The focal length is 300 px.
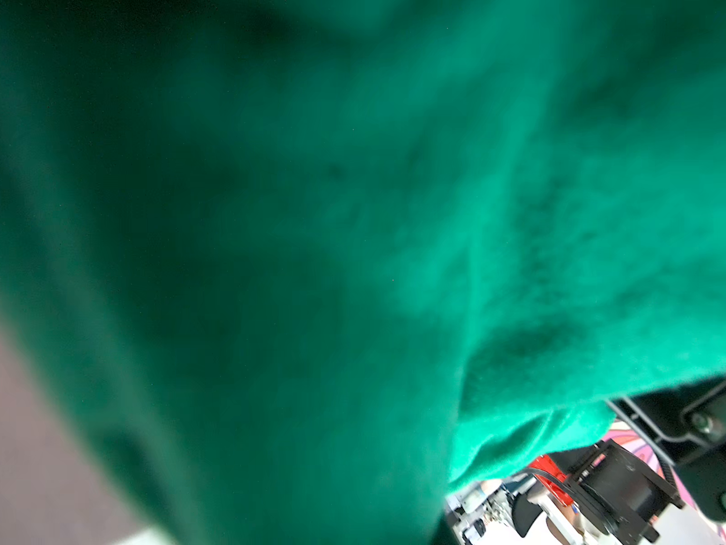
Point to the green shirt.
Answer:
(368, 212)

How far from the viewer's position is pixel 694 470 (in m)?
0.12

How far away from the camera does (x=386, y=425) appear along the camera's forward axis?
7.9 cm

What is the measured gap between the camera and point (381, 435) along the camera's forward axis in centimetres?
7.9

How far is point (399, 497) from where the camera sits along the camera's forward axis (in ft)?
0.21

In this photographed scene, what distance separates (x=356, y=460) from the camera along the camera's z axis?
75mm

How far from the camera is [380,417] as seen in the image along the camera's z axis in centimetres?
7.9

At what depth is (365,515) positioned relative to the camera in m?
0.06

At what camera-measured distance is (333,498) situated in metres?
0.07
